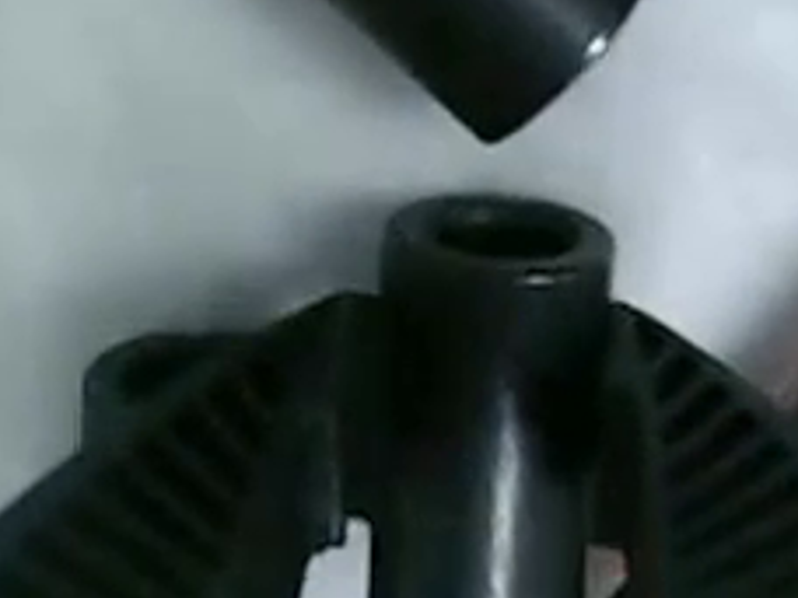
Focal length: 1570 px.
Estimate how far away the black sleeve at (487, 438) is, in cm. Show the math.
True span ≈ 1.6 cm
Endpoints: (376, 432), (597, 444)
Apparent span = √((597 - 376)² + (444 - 432)²) = 221 px
Distance = focal length × true span / apparent span = 1570 × 1.6 / 221 = 11.4 cm
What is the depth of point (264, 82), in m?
0.116
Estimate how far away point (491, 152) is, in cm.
11.7
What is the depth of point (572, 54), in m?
0.098
